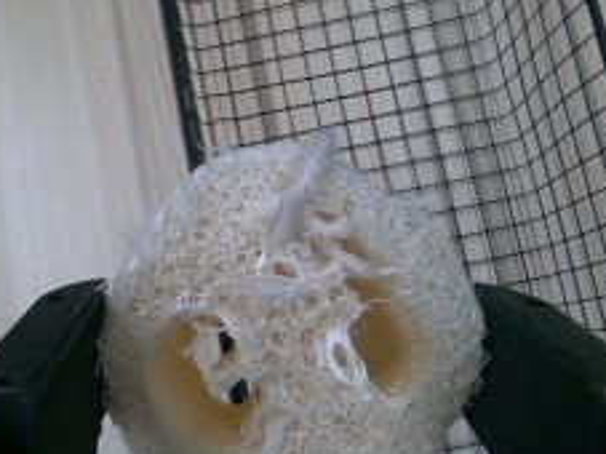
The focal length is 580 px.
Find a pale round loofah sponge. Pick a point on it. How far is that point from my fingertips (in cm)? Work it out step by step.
Where the fingertips would meet: pixel (274, 308), depth ≈ 11.2 cm
Pale round loofah sponge: pixel (289, 289), depth ≈ 7.4 cm
Forward = object depth - fingertip depth = 7.4 - 11.2 = -3.8 cm
Right of the fingertips ≈ -0.1 cm
Down from the fingertips ≈ -0.5 cm
Straight-line distance = √(forward² + right² + down²) = √((-3.8)² + (-0.1)² + (-0.5)²) = 3.8 cm
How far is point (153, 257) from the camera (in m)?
0.076
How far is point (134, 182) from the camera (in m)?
0.283
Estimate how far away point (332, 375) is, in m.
0.076
